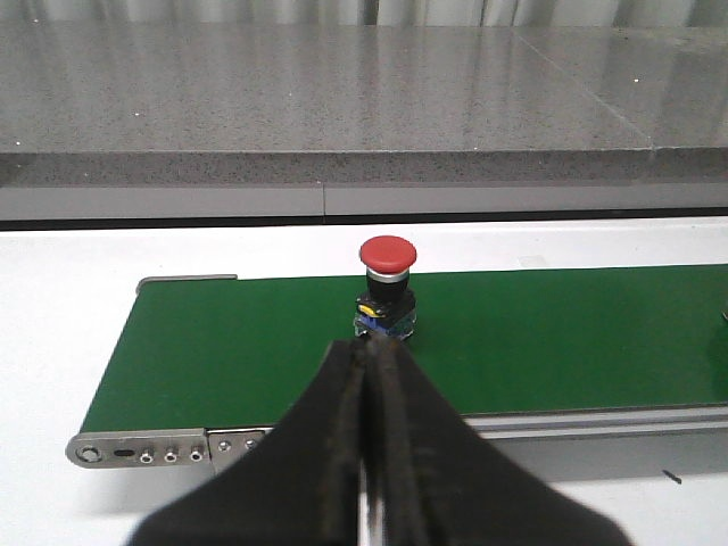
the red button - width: 3.6 cm.
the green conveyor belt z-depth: 39.0 cm.
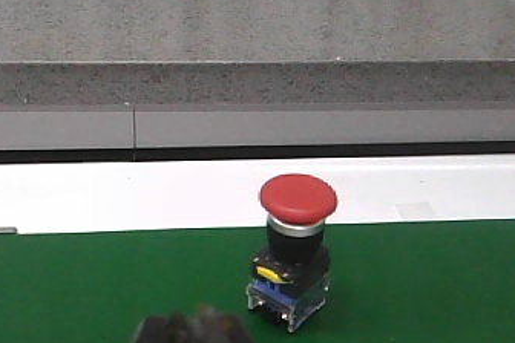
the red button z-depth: 35.1 cm.
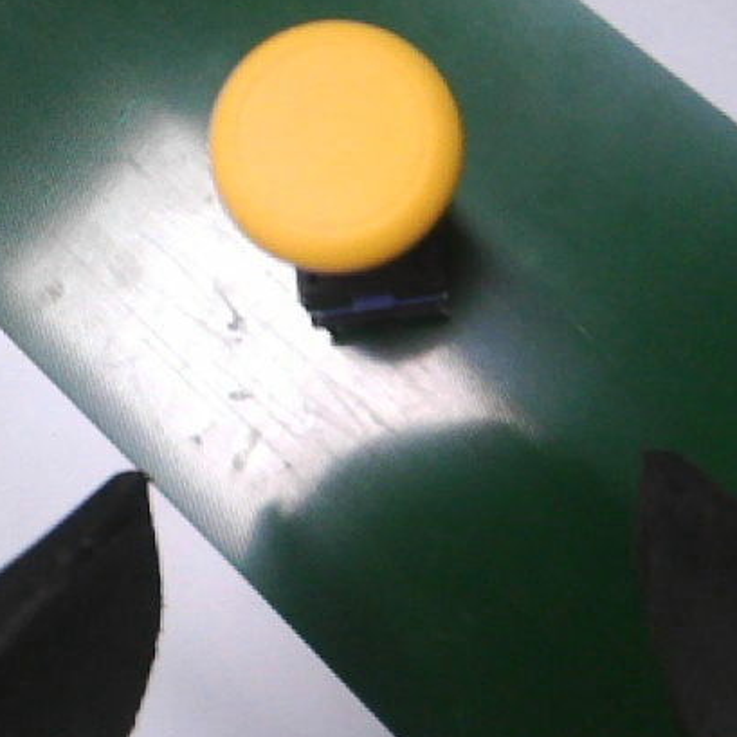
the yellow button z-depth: 12.5 cm.
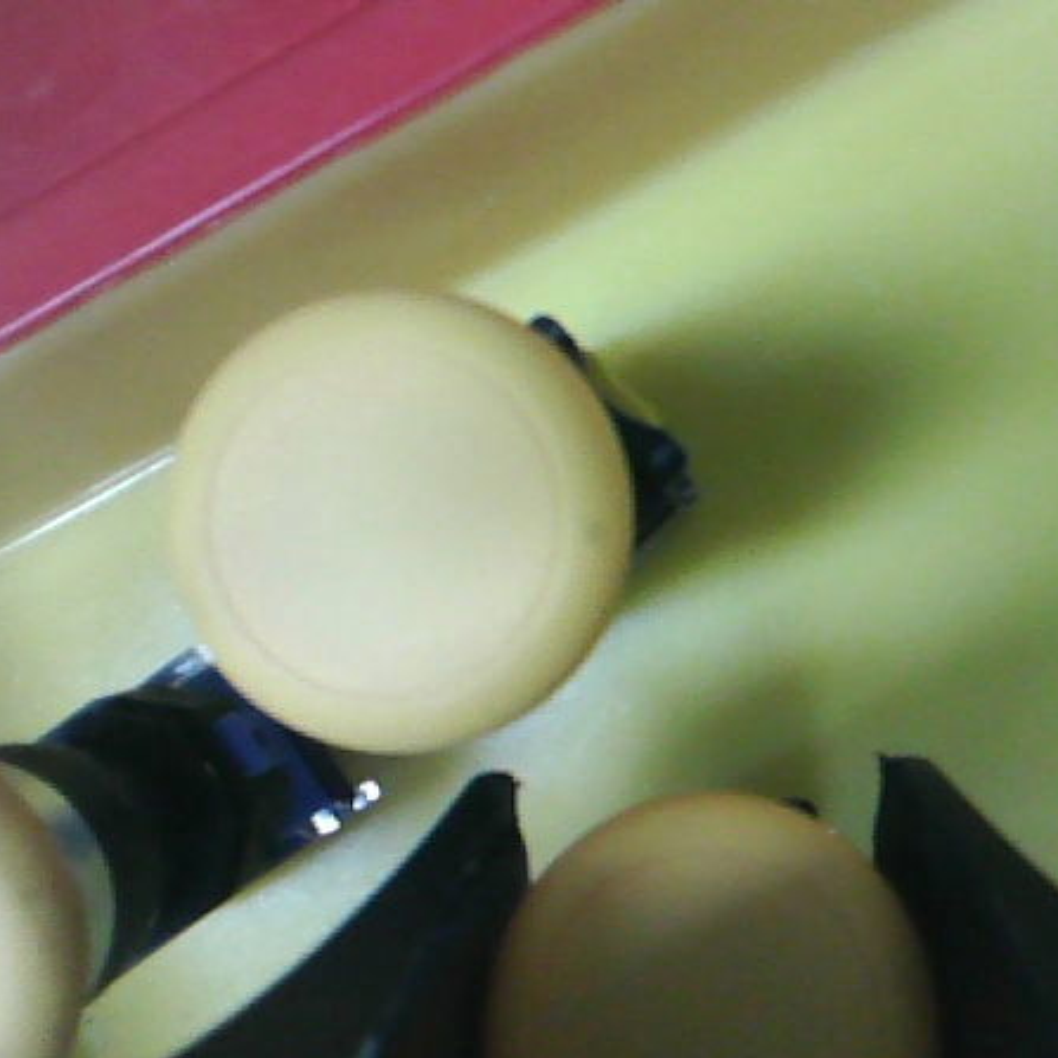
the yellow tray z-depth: 16.7 cm.
